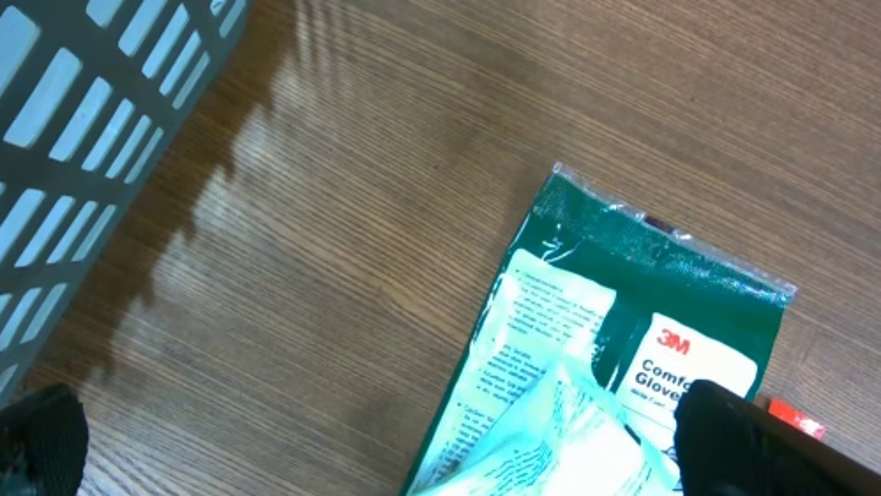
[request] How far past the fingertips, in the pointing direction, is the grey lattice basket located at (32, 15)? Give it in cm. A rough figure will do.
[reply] 6cm
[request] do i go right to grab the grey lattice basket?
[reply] nope
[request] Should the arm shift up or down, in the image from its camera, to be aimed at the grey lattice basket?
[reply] up
